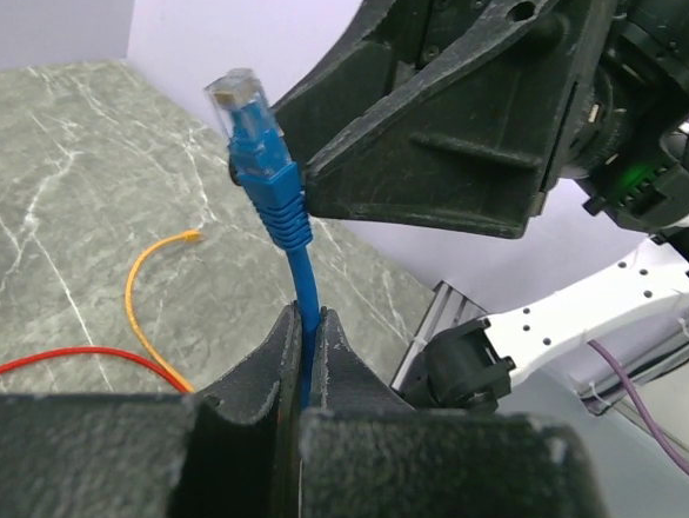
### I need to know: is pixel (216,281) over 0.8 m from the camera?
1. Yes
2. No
2. No

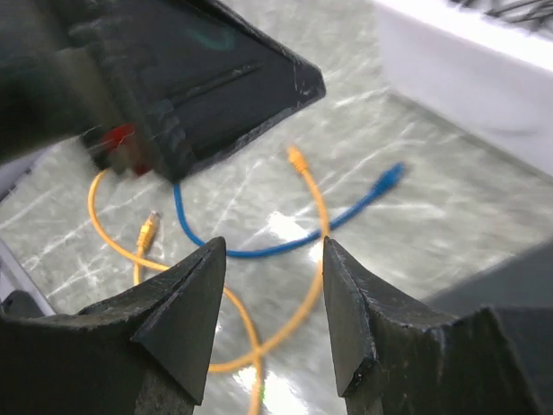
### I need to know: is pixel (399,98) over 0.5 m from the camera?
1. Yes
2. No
2. No

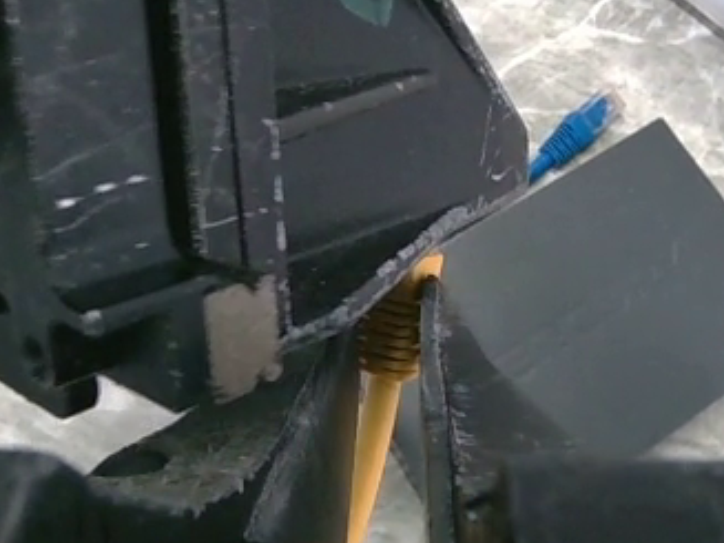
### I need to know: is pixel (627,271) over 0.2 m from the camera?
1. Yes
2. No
1. Yes

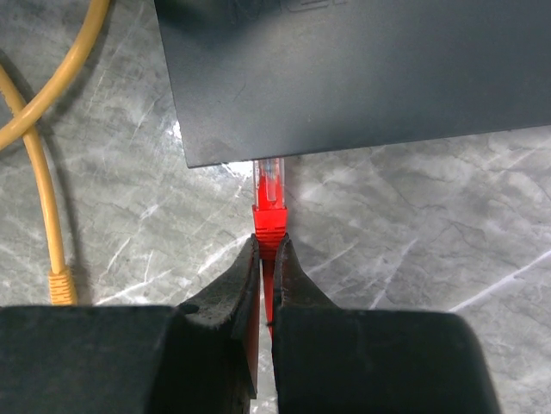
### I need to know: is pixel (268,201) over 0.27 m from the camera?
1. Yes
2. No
2. No

